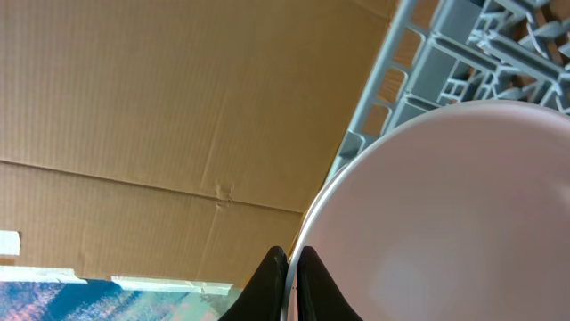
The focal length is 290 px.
**Question:** Compute the norm of the vector from the point at <143, 258> to the point at <74, 239>.
A: 7.1 cm
B: 11.9 cm
**Answer:** B

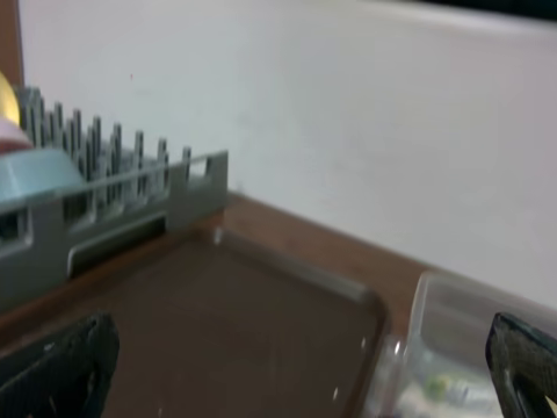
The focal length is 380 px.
**Question:** Compute the norm of the vector from the point at <268, 328> to the point at <144, 65>.
A: 61.2 cm
B: 34.9 cm
C: 107.3 cm
**Answer:** A

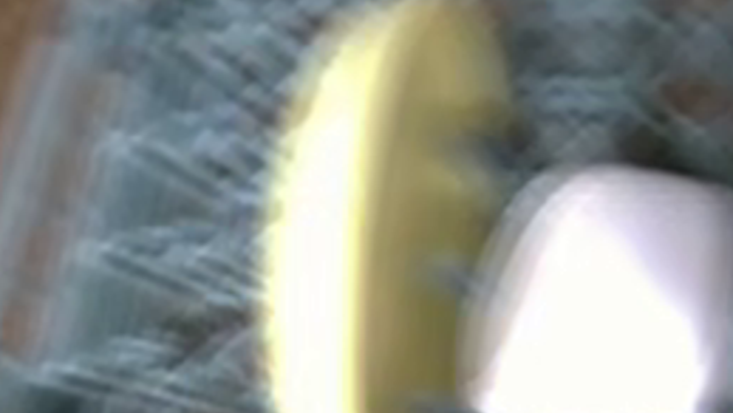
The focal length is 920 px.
**Question:** Compute the norm of the vector from the point at <236, 332> to the point at <324, 202>.
A: 2.1 cm
B: 4.5 cm
C: 9.7 cm
D: 20.8 cm
**Answer:** D

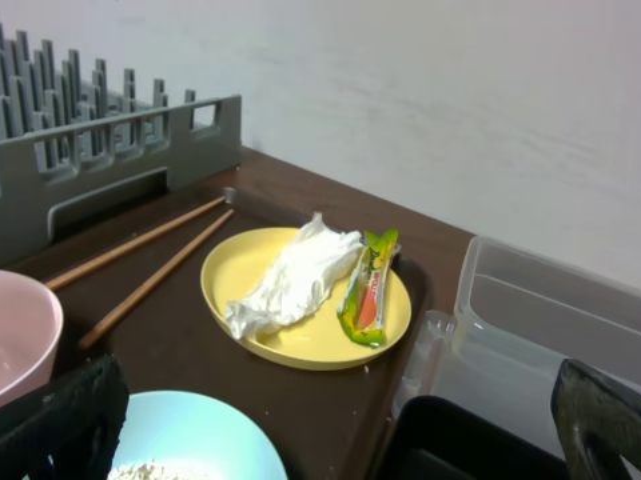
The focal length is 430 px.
**Question:** Compute the norm of the vector from the point at <367, 266> to the point at <365, 251>.
**Answer:** 1.7 cm.

